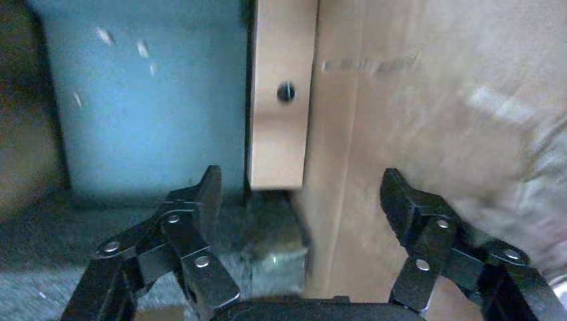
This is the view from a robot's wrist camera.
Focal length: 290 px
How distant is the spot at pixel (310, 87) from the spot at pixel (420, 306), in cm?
19.7 centimeters

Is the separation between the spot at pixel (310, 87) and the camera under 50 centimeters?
yes

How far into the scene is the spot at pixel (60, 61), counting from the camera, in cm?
24.1 centimeters

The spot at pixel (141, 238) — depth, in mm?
98 millimeters

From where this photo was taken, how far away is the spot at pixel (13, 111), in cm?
23.0 centimeters

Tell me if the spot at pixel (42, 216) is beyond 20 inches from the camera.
no

